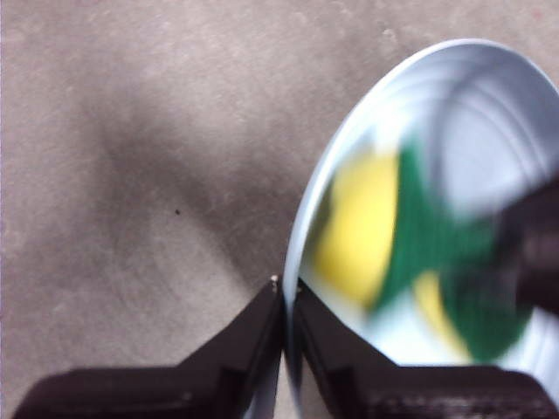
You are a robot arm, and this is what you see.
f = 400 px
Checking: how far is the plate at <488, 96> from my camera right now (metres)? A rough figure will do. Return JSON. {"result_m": 0.18}
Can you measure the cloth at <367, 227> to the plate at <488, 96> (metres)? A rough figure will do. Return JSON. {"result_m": 0.08}
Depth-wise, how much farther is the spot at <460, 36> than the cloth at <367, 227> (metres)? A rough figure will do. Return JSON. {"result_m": 0.13}
